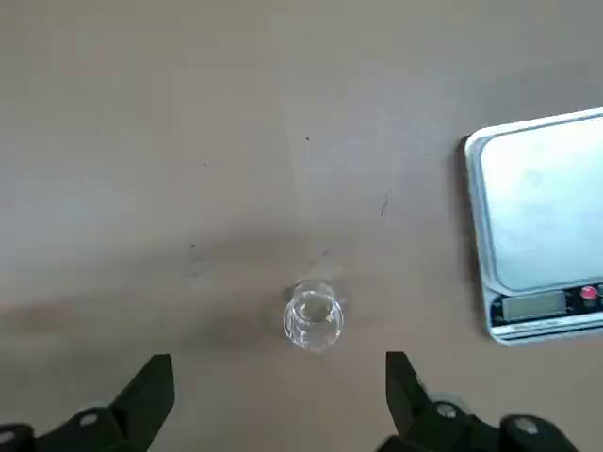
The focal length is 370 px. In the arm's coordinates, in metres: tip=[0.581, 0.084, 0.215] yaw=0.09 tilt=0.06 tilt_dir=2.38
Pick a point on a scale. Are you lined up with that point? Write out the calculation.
Scale: pixel (534, 169)
Spot straight below the gripper: (303, 267)
Offset right in the picture ≈ 0.203 m
Offset up in the picture ≈ 0.091 m
Picture right, in the arm's axes = (cos(yaw), sin(yaw)) = (cos(0.09), sin(0.09)) = (0.996, 0.090)
Picture up, in the arm's axes = (-sin(yaw), cos(yaw)) = (-0.090, 0.996)
Move = offset right × picture right + offset up × picture up = 0.203 × (0.996, 0.090) + 0.091 × (-0.090, 0.996) = (0.194, 0.109) m
Goal = tip + move = (0.581, 0.084) + (0.194, 0.109) = (0.775, 0.193) m
Distance to move = √(0.194² + 0.109²) = 0.223 m
Lined up (within 0.02 m)? 0.223 ≥ 0.02, so no
